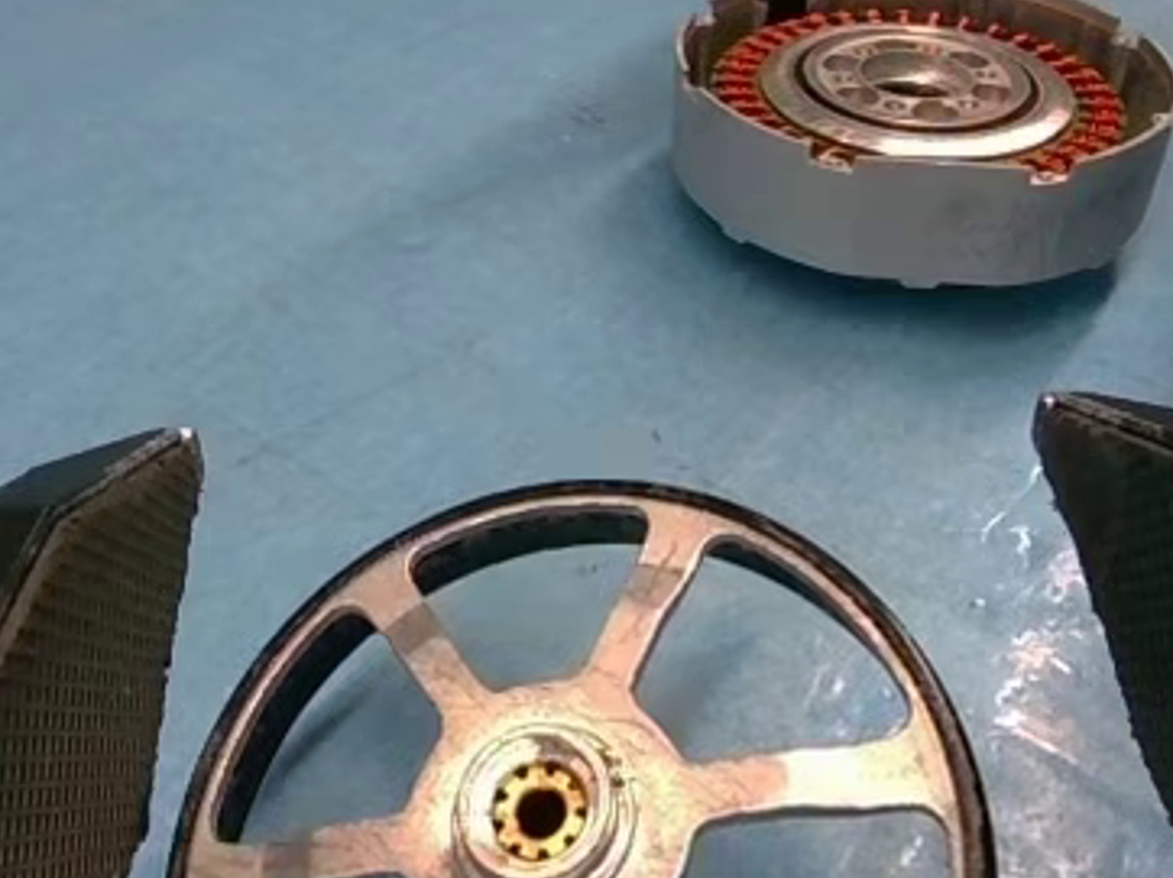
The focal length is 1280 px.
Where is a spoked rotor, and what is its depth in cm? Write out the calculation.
Location: (549, 824)
Edge pixels: (199, 766), (973, 766)
Apparent size = 973 - 199 = 774 px
Actual size ≈ 8.3 cm
Distance = focal length * actual size / apparent size = 1280 * 8.3 / 774 = 13.7 cm
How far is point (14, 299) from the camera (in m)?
0.248
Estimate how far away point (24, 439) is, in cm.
21.8
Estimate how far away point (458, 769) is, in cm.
13.3
